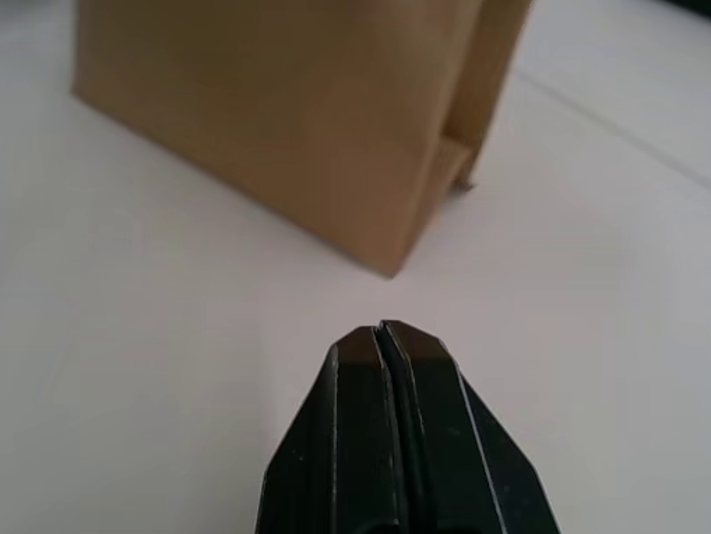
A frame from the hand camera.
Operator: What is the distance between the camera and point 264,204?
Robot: 22 cm.
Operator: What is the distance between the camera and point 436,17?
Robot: 16 cm.
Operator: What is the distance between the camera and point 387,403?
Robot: 7 cm.
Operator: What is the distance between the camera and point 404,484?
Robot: 6 cm.
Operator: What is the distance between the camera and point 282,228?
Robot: 21 cm.
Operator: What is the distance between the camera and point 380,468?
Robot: 6 cm.
